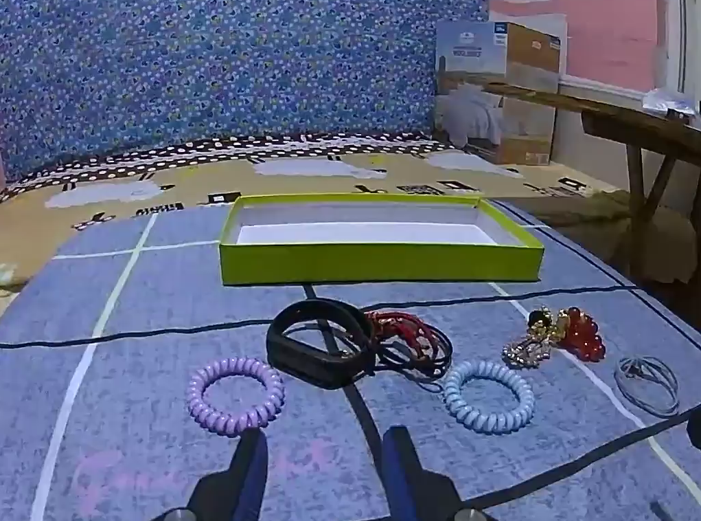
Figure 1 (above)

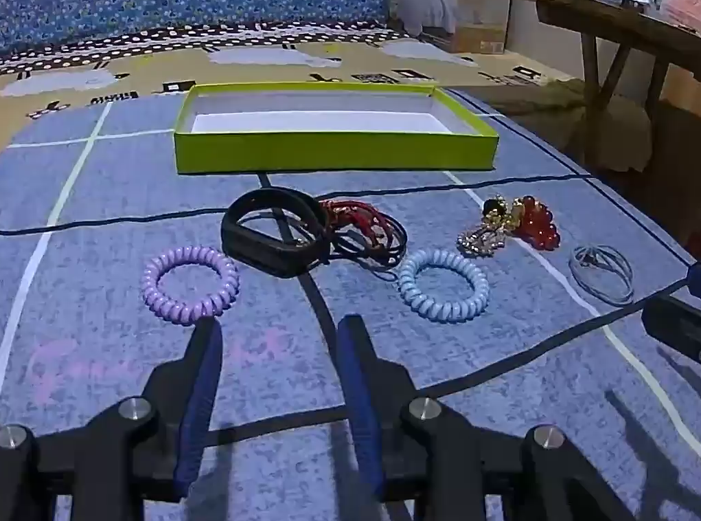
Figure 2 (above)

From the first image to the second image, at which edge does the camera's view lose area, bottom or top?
Top.

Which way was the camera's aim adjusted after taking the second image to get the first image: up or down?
Up.

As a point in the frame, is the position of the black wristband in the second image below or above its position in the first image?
Above.

